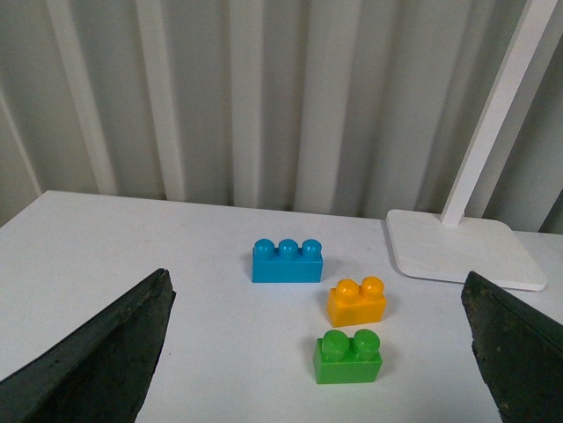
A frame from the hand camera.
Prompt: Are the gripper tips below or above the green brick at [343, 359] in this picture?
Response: above

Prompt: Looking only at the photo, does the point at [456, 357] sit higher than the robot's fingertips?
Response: no

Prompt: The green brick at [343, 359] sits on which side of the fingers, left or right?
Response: right

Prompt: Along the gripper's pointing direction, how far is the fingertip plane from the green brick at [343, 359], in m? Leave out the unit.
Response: 0.16

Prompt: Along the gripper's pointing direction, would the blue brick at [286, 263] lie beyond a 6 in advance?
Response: yes

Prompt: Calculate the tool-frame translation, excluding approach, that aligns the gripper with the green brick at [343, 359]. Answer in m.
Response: right by 0.05, down by 0.24

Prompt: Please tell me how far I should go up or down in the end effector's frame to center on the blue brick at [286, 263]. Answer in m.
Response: down by 0.23

